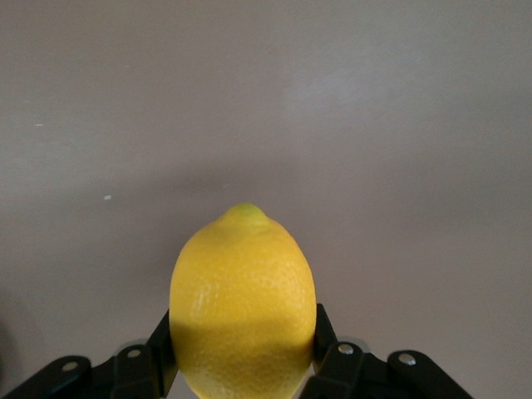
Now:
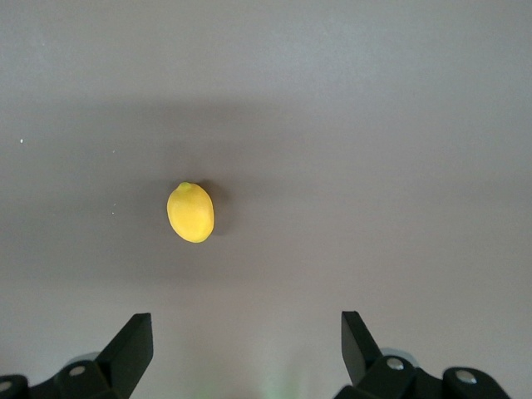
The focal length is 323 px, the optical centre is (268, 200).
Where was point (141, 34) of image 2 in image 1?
[247, 25]
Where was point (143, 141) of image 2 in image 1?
[262, 166]
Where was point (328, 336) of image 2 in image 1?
out of view
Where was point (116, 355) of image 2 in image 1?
on the gripper
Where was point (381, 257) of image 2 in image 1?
out of view
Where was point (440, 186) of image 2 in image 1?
out of view
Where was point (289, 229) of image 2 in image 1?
[474, 244]
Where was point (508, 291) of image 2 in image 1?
out of view
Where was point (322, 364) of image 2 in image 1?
out of view
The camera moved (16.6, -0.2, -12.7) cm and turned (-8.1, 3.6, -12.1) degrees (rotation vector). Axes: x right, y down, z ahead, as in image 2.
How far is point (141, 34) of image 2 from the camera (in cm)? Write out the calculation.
Match in image 1: (247, 25)
Lens distortion: small
Corrected for the turn = (247, 25) rotated by (8.1, -3.6, 12.1) degrees = (270, -43)
Disparity in x = 270 − 141 = 129 px
Pixels from centre = 270 − 268 = 2 px
Depth = (focal length × move right − pixels from centre × move ahead) / disparity = (323 × 16.6 − 2 × (-12.7)) / 129 = (5361.8 − (-25.4)) / 129 = 5387.2 / 129 = 41.8 cm
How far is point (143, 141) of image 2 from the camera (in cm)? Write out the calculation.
Match in image 1: (262, 166)
Lens distortion: small
Corrected for the turn = (262, 166) rotated by (8.1, -3.6, 12.1) degrees = (254, 116)
Disparity in x = 254 − 143 = 111 px
Pixels from centre = 254 − 268 = -14 px
Depth = (focal length × move right − pixels from centre × move ahead) / disparity = (323 × 16.6 − (-14) × (-12.7)) / 111 = (5361.8 − 177.8) / 111 = 5184 / 111 = 46.7 cm
